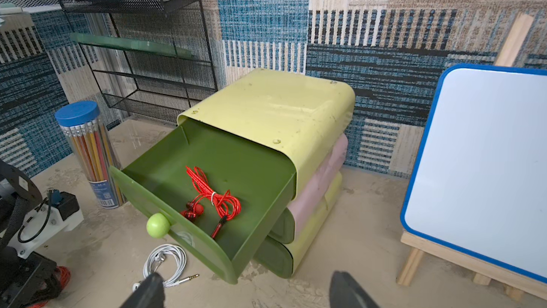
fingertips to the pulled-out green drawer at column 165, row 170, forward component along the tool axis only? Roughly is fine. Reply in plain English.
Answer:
10in from the fingertips.
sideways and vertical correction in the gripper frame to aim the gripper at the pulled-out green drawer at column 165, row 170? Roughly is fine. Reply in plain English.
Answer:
It's 5in left and 4in down.
